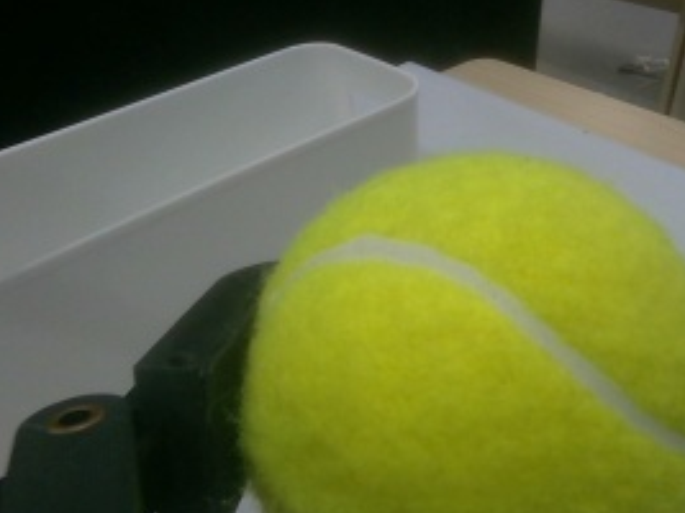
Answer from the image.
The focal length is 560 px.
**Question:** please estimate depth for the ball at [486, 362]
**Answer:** Around 5 centimetres.

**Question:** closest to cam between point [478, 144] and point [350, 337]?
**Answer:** Point [350, 337] is nearer the lens.

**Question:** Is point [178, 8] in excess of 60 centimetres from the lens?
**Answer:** yep

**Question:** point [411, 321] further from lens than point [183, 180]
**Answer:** nope

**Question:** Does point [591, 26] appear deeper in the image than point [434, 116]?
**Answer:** yep

